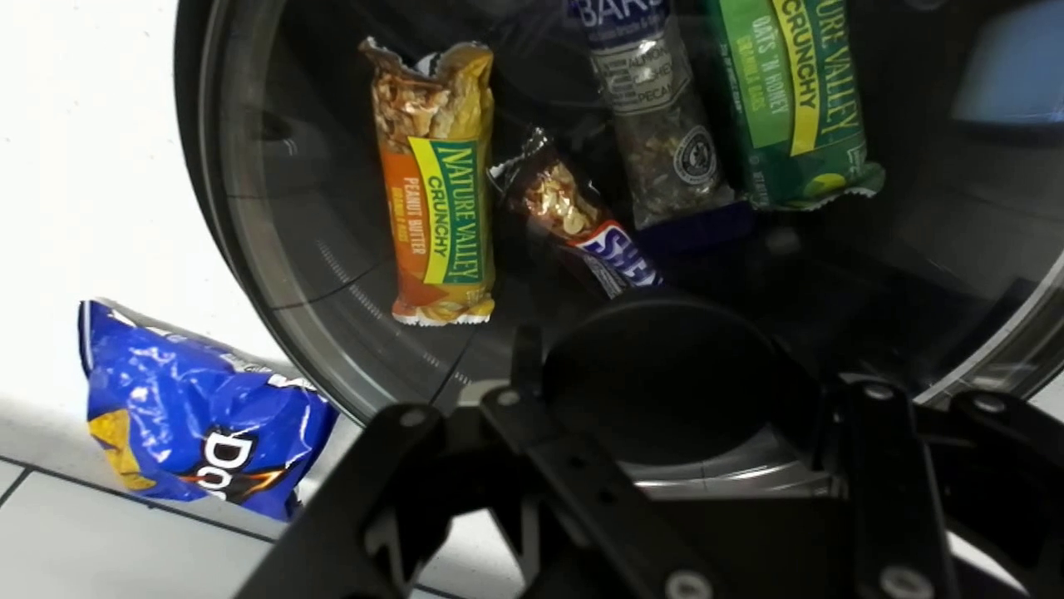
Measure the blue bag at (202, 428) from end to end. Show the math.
Real span ≈ 12.0 cm
Edges: (88, 386), (308, 467)
Span in pixels = √((308 - 88)² + (467 - 386)²) = 234 px
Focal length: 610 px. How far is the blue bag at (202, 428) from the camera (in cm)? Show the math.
Depth = focal length · real span / span in pixels = 610 · 12.0 / 234 = 31.3 cm
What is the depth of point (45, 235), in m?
0.297
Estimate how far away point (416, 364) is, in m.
0.286
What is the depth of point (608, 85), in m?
0.209
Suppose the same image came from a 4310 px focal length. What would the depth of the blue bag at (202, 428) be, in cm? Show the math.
Depth = focal length · real span / span in pixels = 4310 · 12.0 / 234 = 221.0 cm
